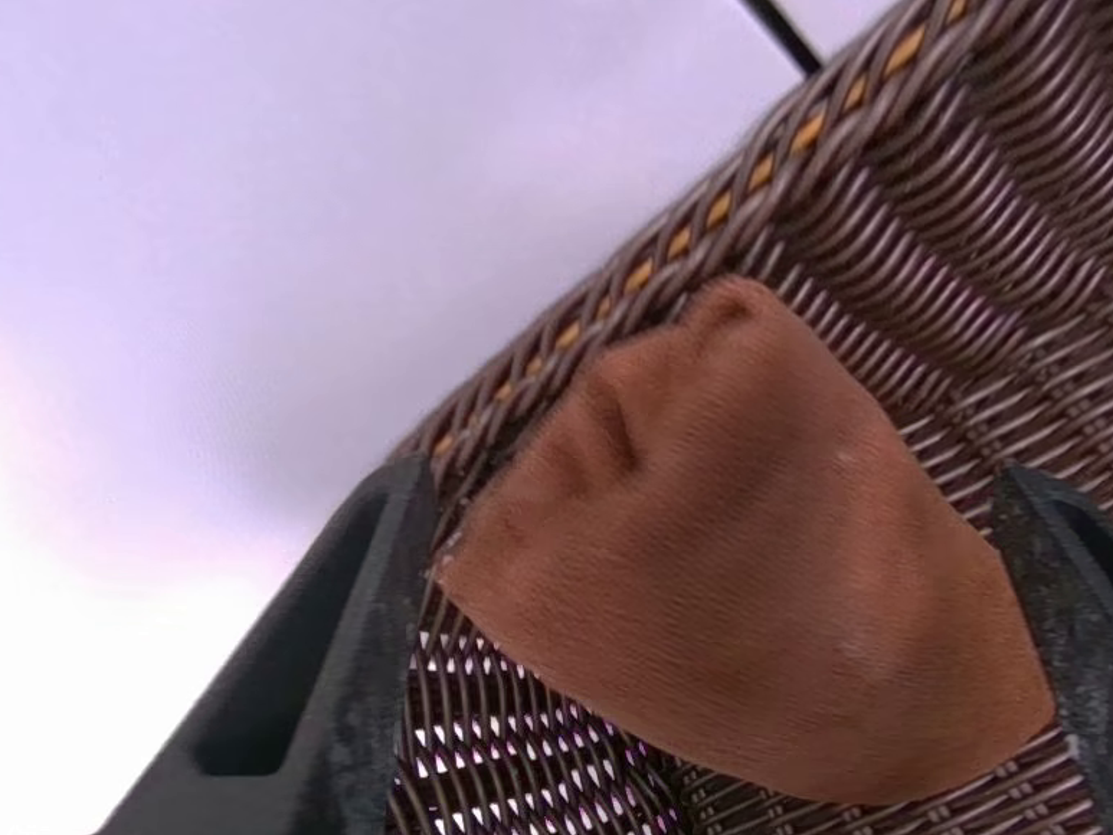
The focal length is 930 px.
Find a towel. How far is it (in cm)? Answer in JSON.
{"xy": [736, 603], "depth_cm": 16.0}
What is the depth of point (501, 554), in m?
0.156
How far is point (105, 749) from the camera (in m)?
0.332
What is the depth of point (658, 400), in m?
0.156
